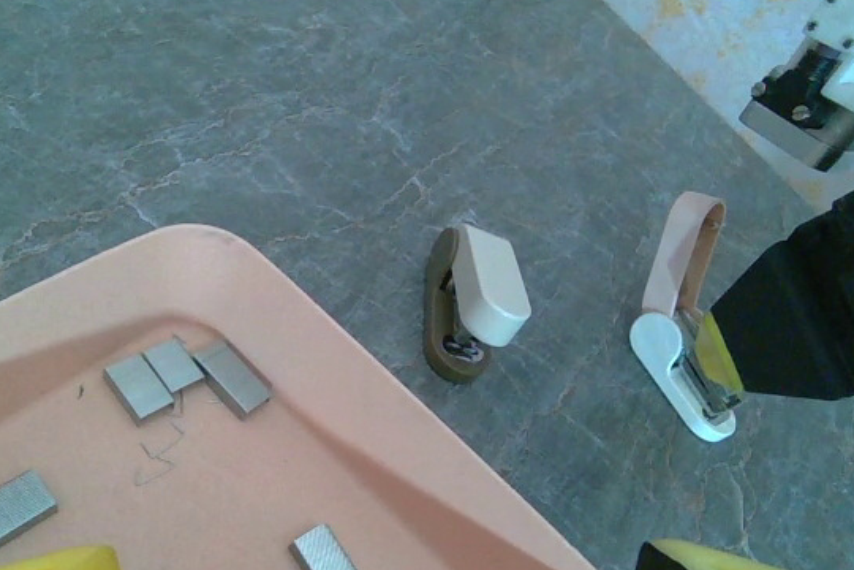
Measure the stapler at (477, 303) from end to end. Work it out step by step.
True span ≈ 6.0 cm
Edges: (477, 228), (477, 376)
Span in pixels = 376 - 228 = 148 px
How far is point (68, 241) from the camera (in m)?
0.218
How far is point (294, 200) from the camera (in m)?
0.272
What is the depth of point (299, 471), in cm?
20.1
